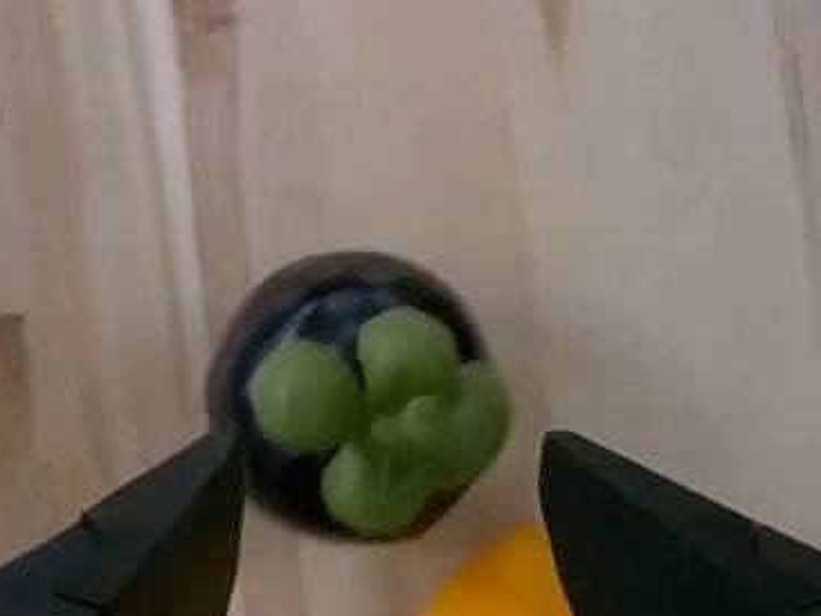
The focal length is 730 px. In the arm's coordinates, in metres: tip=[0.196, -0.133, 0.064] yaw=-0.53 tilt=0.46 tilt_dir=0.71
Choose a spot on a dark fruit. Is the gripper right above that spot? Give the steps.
Dark fruit: pixel (356, 390)
Spot straight below the gripper: (386, 458)
Offset right in the picture ≈ -0.006 m
Offset up in the picture ≈ 0.012 m
Picture right, in the arm's axes = (cos(yaw), sin(yaw)) = (cos(-0.53), sin(-0.53)) = (0.863, -0.506)
Picture up, in the arm's axes = (-sin(yaw), cos(yaw)) = (0.506, 0.863)
Move = offset right * picture right + offset up * picture up = -0.006 * (0.863, -0.506) + 0.012 * (0.506, 0.863) = (0.001, 0.013) m
New position = tip + move = (0.196, -0.133) + (0.001, 0.013) = (0.197, -0.120) m
Length of the move = sqrt(0.001^2 + 0.013^2) = 0.013 m
Lined up (within 0.02 m)? 0.013 < 0.02, so yes
